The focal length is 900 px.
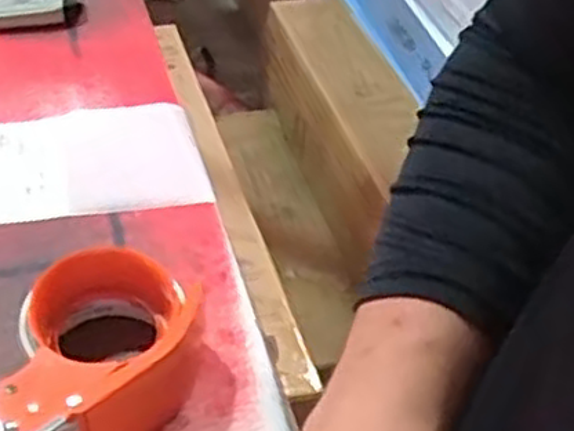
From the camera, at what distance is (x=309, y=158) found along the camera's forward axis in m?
1.226

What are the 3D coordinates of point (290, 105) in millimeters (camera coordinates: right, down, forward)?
(3, -149, 1239)

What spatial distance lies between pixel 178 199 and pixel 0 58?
21.5cm

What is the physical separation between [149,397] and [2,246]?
15.1cm

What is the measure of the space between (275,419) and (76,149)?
25.1cm

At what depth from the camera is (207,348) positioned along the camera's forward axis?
52.5 cm

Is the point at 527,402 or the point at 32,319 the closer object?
the point at 527,402

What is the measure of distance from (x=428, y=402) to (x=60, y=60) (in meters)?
0.474

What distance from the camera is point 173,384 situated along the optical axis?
1.661 ft

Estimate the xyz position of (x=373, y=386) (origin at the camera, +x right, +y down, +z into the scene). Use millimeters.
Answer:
(30, 61, 332)

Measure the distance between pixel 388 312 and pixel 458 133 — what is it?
8.6cm

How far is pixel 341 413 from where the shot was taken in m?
0.330

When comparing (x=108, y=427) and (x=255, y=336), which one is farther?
(x=255, y=336)

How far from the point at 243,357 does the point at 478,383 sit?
205 millimetres

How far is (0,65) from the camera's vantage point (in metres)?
0.695

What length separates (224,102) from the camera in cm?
178.2

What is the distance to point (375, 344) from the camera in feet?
1.134

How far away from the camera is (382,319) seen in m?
0.354

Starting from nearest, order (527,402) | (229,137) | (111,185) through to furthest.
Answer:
(527,402) → (111,185) → (229,137)

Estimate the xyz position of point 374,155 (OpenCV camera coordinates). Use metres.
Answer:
(0.104, -0.073, 1.124)

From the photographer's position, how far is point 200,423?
1.618ft

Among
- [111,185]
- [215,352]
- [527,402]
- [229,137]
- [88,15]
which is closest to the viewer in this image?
[527,402]

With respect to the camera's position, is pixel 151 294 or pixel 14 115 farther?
pixel 14 115
